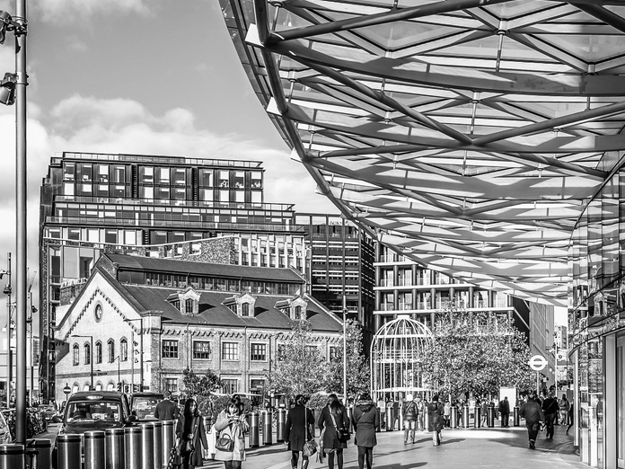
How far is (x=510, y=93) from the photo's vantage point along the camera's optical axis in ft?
61.8

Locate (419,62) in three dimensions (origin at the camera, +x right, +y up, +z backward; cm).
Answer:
(190, 302, -1967)

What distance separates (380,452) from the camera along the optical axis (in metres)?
31.0

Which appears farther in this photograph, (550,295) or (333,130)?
(550,295)

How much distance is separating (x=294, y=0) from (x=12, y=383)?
83.9 ft

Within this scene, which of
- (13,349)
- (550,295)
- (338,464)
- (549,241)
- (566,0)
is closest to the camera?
(566,0)

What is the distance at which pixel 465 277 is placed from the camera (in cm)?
5040

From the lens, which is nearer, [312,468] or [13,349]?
[312,468]

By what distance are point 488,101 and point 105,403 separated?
829 inches

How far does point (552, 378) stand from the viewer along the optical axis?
71896mm

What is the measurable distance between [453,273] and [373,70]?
3149 cm

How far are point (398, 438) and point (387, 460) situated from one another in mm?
16342

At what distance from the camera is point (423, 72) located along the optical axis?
18.1 metres

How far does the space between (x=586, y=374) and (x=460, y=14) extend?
12015mm

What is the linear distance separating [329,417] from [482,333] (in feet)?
172

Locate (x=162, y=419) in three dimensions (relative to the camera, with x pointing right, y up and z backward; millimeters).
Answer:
(-3614, -4479, -26767)

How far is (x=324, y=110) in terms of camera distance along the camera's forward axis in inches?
890

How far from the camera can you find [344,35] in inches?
686

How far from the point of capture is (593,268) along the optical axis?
25126 mm

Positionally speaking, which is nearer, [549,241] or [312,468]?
[312,468]

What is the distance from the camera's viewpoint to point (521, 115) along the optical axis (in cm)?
2126

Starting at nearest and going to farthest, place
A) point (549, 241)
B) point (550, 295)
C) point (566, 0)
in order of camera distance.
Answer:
1. point (566, 0)
2. point (549, 241)
3. point (550, 295)

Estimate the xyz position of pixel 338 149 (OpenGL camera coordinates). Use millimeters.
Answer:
(608, 1884, -24935)
